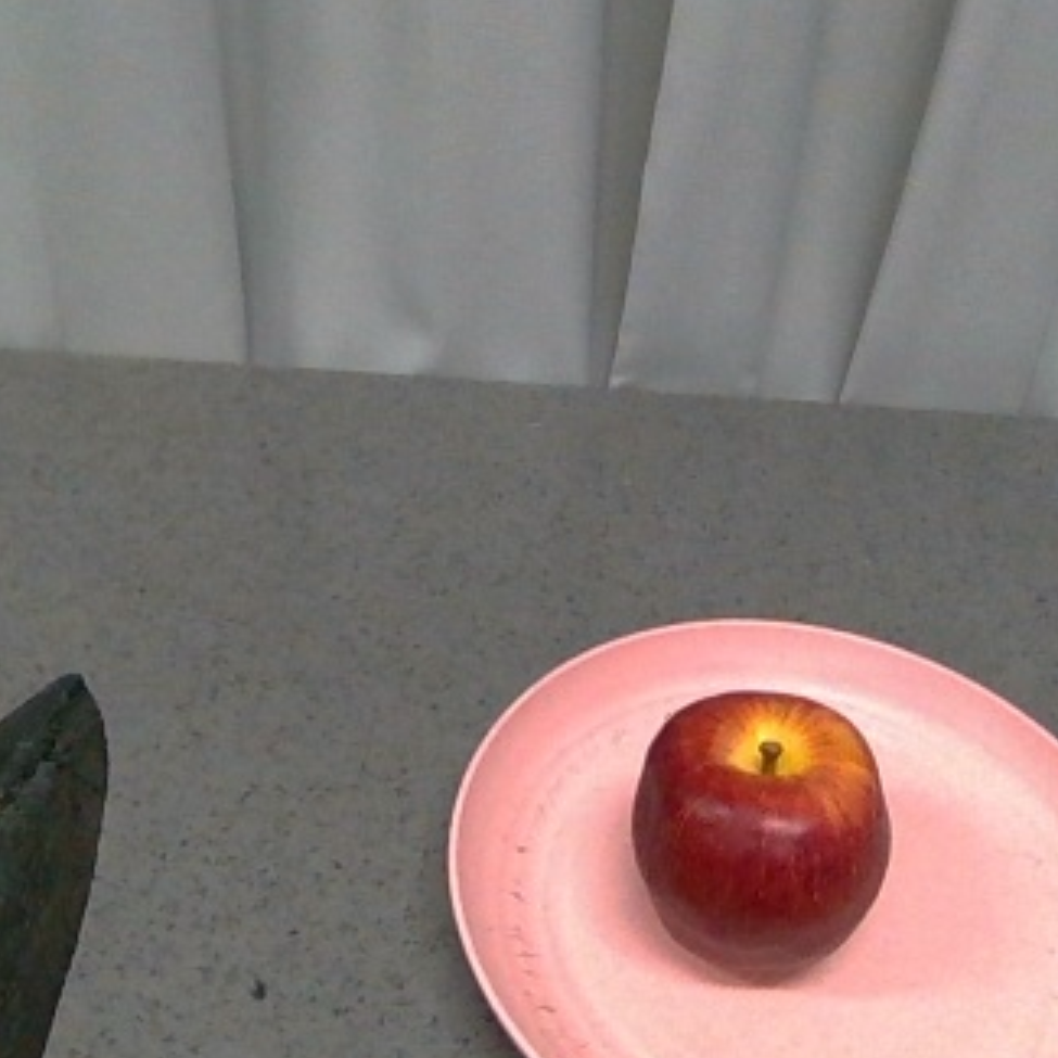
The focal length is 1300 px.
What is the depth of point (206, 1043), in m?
0.374
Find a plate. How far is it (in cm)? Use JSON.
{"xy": [974, 1056], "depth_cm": 37.8}
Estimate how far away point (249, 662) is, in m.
0.514
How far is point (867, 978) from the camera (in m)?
0.399
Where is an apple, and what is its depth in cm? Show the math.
Location: (756, 818)
Edge pixels: (761, 691), (761, 978)
Size in pixels = 978 - 691 = 287 px
Real size ≈ 8.3 cm
Distance from the camera = focal length · real size / size in pixels = 1300 · 8.3 / 287 = 37.6 cm
